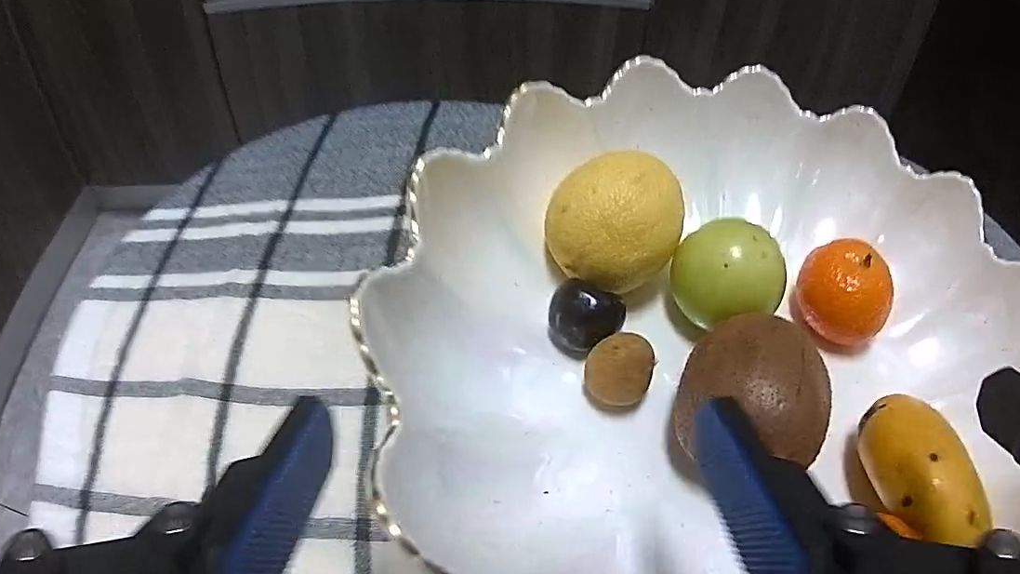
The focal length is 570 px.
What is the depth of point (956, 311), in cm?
21.0
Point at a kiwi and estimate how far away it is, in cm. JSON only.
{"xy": [755, 390], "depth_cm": 16.4}
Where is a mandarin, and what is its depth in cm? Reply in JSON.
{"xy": [843, 292], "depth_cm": 21.0}
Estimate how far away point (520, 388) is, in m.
0.211
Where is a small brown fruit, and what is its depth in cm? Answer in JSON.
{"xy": [617, 371], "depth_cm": 19.9}
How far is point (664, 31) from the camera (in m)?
0.681
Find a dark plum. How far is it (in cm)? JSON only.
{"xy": [585, 317], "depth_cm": 21.1}
